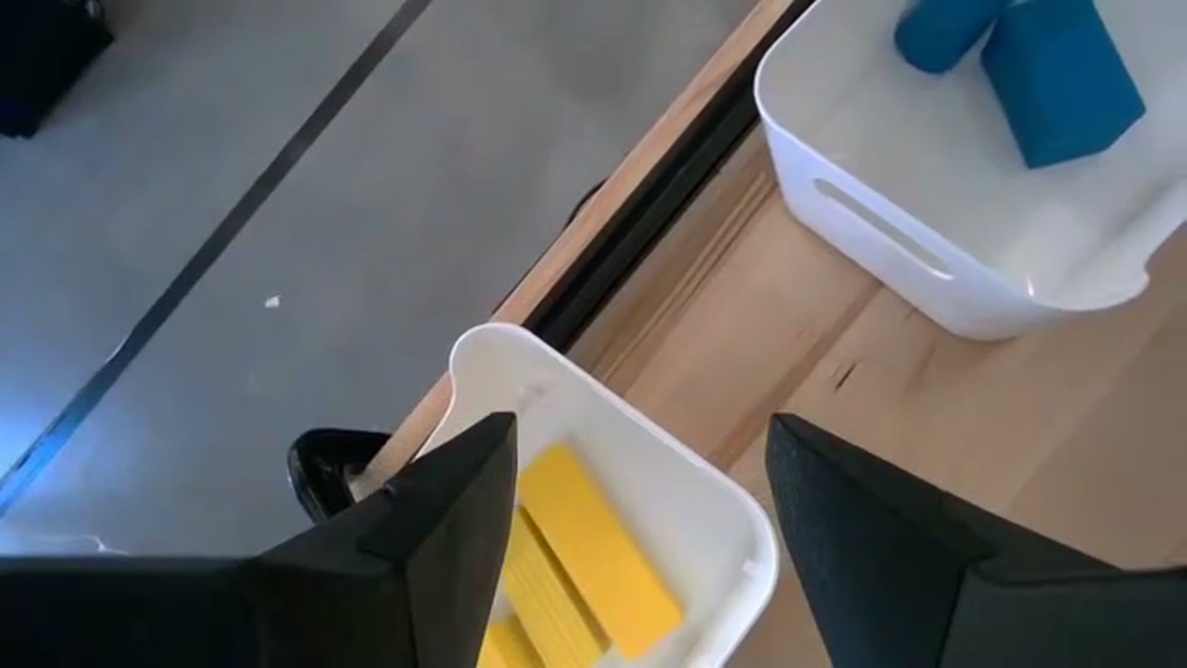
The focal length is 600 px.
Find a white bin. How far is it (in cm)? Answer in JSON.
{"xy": [1011, 247], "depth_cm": 25.1}
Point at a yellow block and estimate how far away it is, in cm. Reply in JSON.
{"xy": [633, 603], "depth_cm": 24.8}
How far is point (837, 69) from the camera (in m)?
0.258
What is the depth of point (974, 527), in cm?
6.6
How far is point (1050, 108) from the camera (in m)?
0.236
